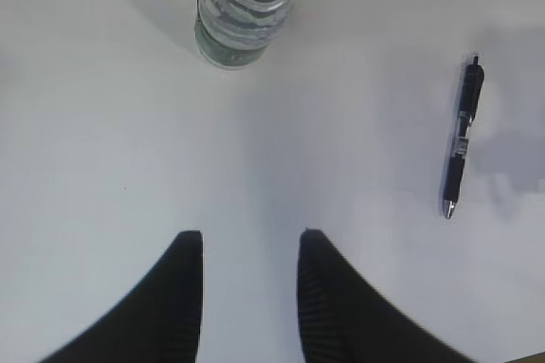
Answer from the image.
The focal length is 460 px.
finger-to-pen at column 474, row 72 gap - 376 millimetres
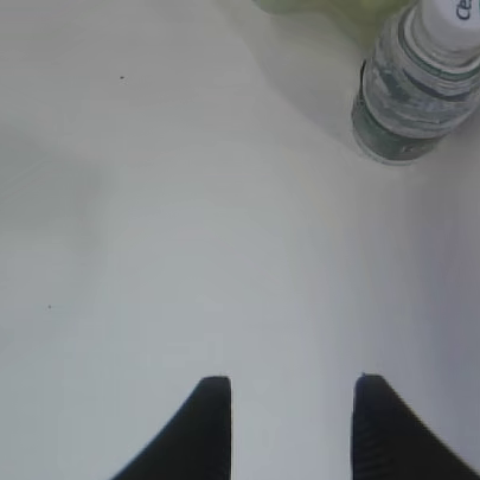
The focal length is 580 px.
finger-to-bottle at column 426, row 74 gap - 188 millimetres
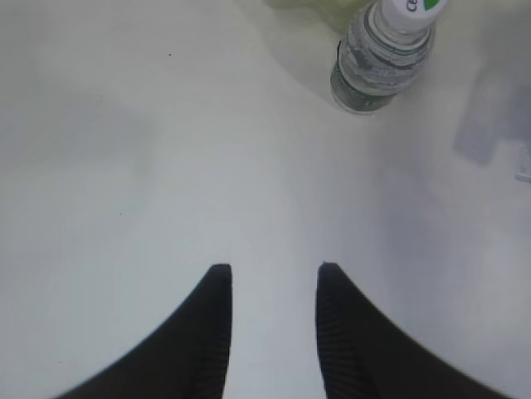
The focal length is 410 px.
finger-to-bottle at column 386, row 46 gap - 188 millimetres
